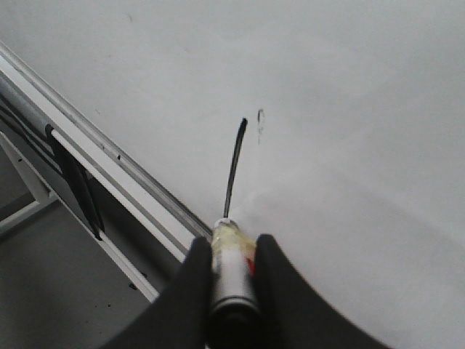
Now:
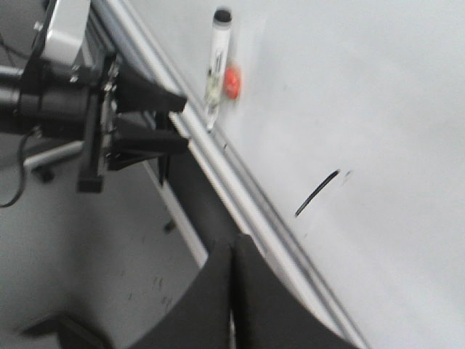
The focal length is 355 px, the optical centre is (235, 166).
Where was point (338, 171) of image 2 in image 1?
[245, 118]
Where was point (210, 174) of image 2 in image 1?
[125, 202]
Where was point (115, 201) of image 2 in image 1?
[64, 273]
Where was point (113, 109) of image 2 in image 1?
moved
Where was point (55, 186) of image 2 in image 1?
out of view
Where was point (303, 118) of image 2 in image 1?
[172, 52]
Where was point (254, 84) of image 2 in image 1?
[104, 38]
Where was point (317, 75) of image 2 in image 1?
out of view
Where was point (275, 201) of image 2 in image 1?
[196, 208]
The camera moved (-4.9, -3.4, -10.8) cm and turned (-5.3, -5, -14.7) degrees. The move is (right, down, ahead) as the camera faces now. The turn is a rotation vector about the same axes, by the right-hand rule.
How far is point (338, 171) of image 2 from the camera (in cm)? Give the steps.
Match in image 1: (245, 118)
Lens distortion: small
With the camera's turn undone = (245, 118) rotated by (5.3, 5, 14.7) degrees = (293, 92)
Shift in y = 92 − 171 = -79 px
Pixels from centre = 92 − 166 = -74 px
Depth = (focal length × move down − pixels from centre × move ahead) ÷ shift = (355 × (-3.4) − (-74) × (-10.8)) ÷ (-79) = (-1207 − 799.2) ÷ (-79) = -2006.2 ÷ (-79) = 25.4 cm
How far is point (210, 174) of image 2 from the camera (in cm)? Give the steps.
Match in image 1: (125, 202)
Lens distortion: small
With the camera's turn undone = (125, 202) rotated by (5.3, 5, 14.7) degrees = (157, 144)
Shift in x = 157 − 210 = -53 px
Pixels from centre = 157 − 235 = -78 px
Depth = (focal length × move right − pixels from centre × move ahead) ÷ shift = (355 × (-4.9) − (-78) × (-10.8)) ÷ (-53) = (-1739.5 − 842.4) ÷ (-53) = -2581.9 ÷ (-53) = 48.7 cm
